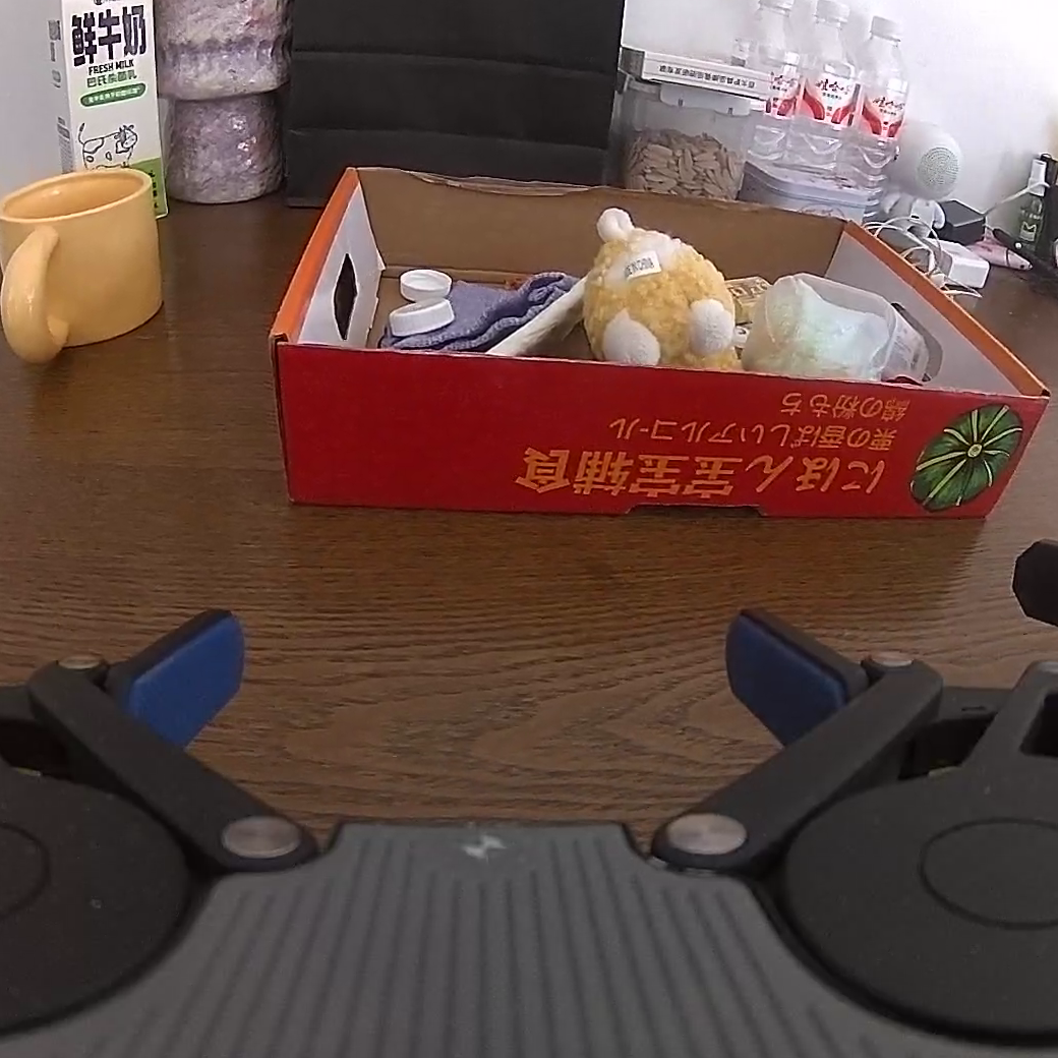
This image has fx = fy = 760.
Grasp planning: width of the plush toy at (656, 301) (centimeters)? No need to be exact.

5 cm.

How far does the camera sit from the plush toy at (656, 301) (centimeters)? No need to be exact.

25 cm.

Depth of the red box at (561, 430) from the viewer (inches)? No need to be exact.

10 in.

